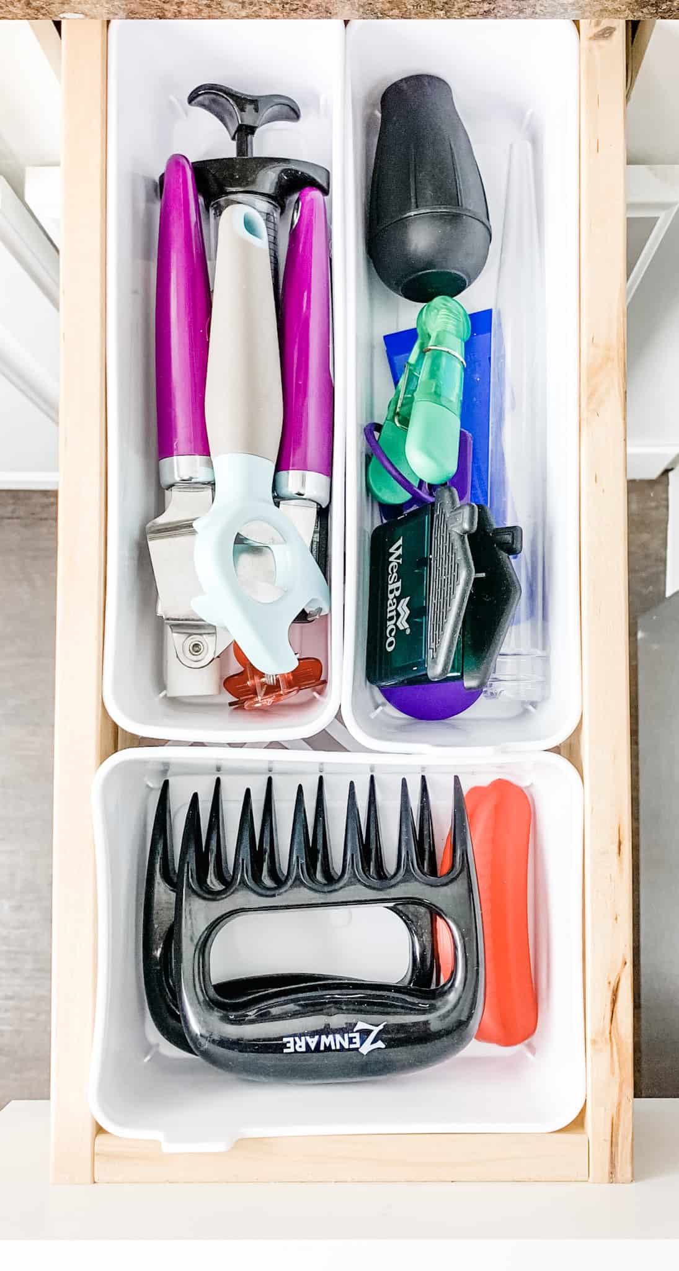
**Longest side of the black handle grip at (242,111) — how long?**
43 millimeters.

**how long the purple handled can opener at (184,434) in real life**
200 millimeters.

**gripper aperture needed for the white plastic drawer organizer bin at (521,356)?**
88 millimeters.

